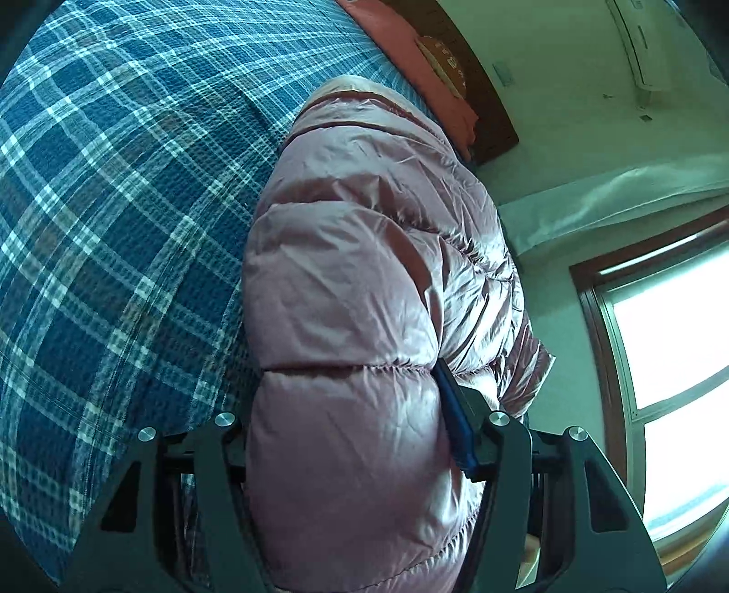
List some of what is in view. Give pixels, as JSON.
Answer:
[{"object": "blue-and-white plaid bed cover", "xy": [114, 205]}]

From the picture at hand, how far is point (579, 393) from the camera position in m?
0.66

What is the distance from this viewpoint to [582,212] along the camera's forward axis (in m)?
0.69

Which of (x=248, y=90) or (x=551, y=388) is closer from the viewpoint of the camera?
(x=248, y=90)

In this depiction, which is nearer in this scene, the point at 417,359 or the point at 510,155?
the point at 417,359

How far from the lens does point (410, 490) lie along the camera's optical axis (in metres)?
0.07

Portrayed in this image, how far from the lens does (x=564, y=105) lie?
115.9 centimetres

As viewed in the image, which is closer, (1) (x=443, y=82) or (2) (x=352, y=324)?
(2) (x=352, y=324)

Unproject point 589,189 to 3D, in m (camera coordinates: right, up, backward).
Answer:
(0.726, 0.349, -0.645)

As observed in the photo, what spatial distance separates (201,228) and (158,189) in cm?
3.0

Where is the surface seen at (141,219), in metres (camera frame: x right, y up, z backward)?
(-0.095, 0.033, -0.087)

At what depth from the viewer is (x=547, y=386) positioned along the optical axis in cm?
74.2

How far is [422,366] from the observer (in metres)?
0.10

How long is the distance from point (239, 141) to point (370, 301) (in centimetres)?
13.8

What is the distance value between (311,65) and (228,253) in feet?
0.94

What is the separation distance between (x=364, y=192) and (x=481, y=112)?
170.6 centimetres

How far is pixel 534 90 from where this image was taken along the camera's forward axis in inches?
44.90

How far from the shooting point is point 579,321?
76.9cm
